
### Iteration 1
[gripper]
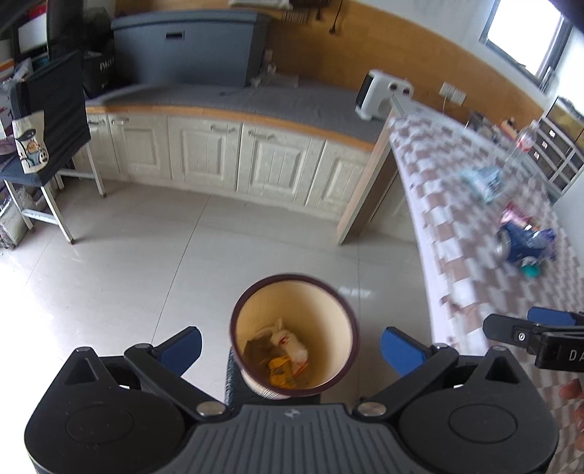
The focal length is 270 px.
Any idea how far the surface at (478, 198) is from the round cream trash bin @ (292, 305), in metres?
0.486 metres
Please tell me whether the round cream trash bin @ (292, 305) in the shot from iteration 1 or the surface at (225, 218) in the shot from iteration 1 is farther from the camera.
the surface at (225, 218) in the shot from iteration 1
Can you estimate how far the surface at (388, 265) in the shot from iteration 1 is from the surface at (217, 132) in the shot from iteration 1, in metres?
1.005 metres

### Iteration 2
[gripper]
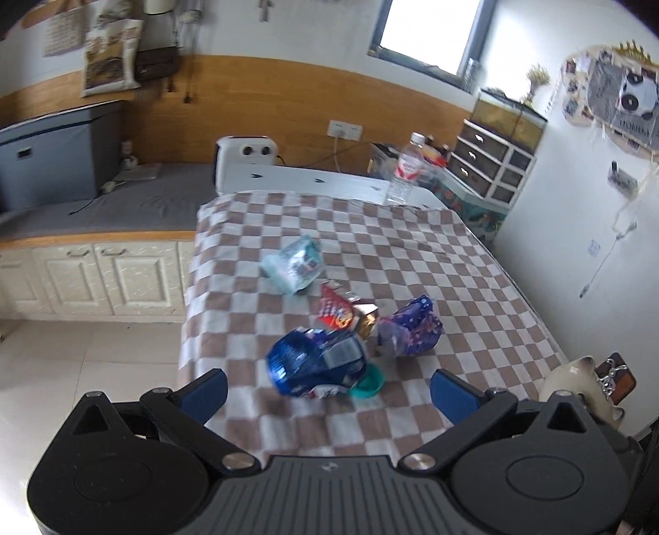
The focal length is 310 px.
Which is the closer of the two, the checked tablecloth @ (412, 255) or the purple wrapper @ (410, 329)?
the purple wrapper
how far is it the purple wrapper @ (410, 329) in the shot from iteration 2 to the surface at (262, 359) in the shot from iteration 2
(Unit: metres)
0.191 metres
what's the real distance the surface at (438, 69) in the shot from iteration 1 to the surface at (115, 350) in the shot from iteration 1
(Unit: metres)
2.033 metres
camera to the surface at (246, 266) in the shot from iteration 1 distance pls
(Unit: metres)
1.134 metres
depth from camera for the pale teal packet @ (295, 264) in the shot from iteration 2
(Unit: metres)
0.459 metres
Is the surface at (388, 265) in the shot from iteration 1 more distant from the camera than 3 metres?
no
